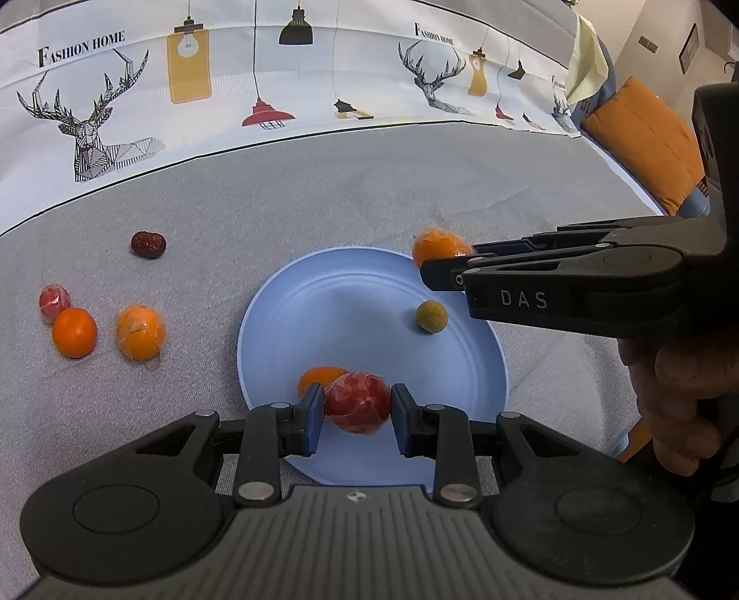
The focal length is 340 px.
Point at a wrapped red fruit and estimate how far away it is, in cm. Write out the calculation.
Pixel: (357, 403)
Opposite edges: (357, 371), (357, 433)
Size in pixels = 433 − 371 = 62 px
True size ≈ 2.7 cm
Distance from the camera = focal length × true size / size in pixels = 340 × 2.7 / 62 = 14.8 cm
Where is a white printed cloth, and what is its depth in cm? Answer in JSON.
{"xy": [231, 93], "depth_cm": 39.2}
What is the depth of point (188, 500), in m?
0.053
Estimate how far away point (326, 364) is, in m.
0.239
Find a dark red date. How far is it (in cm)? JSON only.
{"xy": [148, 243], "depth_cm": 24.6}
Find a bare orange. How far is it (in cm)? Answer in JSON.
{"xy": [74, 333], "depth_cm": 17.6}
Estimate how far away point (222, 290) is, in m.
0.257
